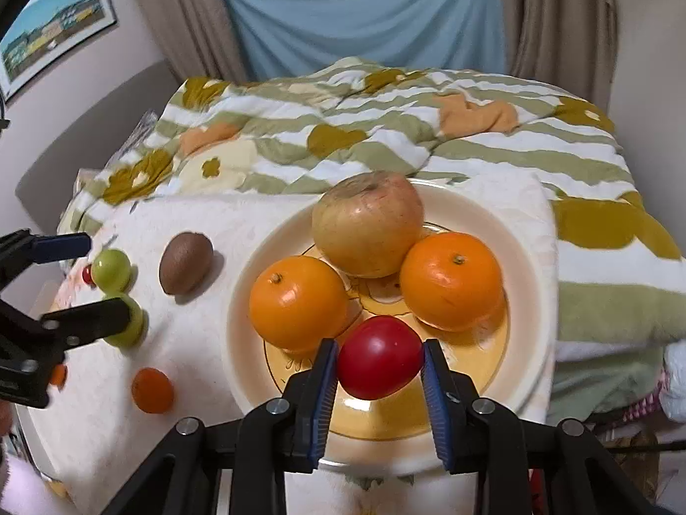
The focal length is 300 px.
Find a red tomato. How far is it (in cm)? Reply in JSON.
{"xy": [381, 357], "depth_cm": 10.6}
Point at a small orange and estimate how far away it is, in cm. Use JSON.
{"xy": [449, 277], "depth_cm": 15.0}
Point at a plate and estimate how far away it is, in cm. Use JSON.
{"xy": [375, 437], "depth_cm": 14.5}
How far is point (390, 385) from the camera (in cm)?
10.8
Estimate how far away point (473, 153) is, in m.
0.608
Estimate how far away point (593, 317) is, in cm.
29.6
